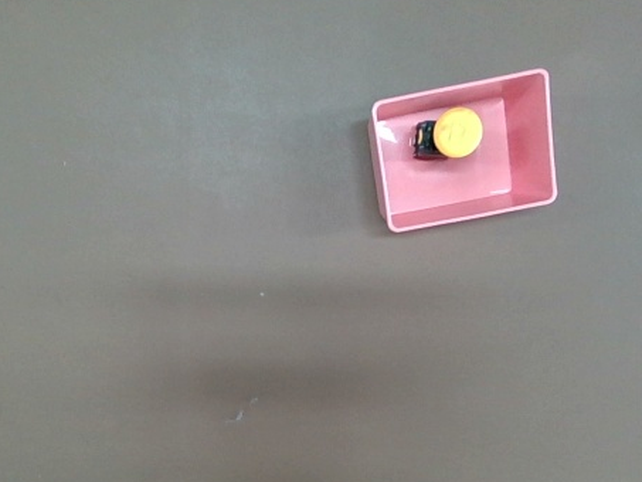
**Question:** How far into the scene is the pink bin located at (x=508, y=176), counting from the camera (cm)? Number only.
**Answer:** 52.6

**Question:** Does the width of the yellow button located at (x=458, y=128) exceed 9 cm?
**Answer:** No.

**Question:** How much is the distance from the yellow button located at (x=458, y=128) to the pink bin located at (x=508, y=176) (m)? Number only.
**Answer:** 0.118

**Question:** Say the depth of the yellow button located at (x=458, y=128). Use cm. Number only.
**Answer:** 43.9

